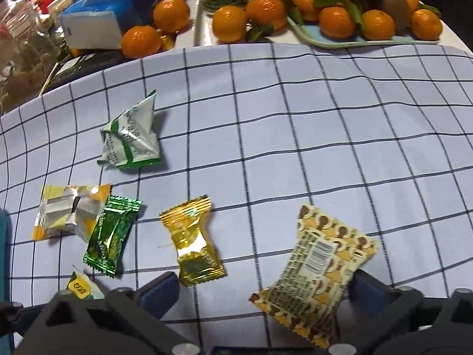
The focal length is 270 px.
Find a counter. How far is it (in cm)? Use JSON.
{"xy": [331, 125], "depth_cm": 19.9}
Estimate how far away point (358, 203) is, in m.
0.175
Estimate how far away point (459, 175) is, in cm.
17.7
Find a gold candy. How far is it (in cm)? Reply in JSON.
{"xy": [193, 243], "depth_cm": 15.7}
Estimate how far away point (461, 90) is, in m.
0.213
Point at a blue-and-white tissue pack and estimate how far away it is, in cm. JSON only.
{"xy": [116, 14], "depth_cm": 18.4}
